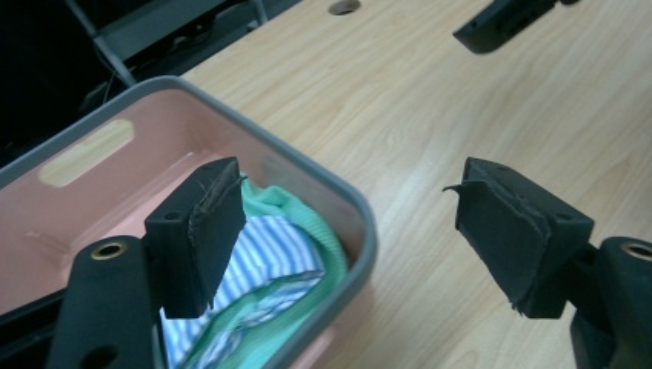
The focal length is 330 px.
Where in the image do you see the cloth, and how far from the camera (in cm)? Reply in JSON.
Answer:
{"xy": [269, 255], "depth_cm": 22.3}

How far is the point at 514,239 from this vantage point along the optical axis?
8.1 centimetres

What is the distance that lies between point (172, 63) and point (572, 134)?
2.05 metres

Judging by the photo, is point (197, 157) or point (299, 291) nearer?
point (299, 291)

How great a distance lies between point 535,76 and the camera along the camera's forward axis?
0.33 meters

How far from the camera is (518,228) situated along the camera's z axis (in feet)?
0.26

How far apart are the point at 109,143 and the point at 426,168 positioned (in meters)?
0.28

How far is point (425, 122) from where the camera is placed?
12.63 inches

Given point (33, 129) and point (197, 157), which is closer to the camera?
point (197, 157)

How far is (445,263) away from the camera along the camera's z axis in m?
0.23

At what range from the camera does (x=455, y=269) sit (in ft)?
0.75

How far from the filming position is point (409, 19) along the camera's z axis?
0.44 m

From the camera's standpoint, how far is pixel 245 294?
0.694 ft

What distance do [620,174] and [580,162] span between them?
1.01 inches

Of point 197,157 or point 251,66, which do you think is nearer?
point 197,157

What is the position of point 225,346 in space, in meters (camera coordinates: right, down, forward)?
(-0.062, 0.099, 0.203)

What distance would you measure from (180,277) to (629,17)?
0.49m

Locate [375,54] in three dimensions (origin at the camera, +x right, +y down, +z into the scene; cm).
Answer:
(6.1, -15.9, 40.7)
